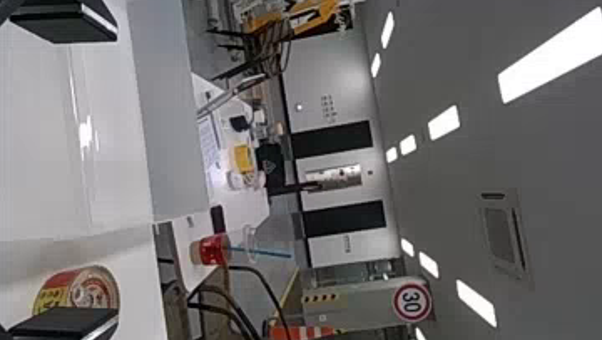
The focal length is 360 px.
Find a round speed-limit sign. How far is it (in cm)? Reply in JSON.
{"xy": [412, 297], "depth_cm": 428.7}
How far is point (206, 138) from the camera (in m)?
1.134
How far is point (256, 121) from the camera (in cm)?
181.9
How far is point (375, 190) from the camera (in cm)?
773.3
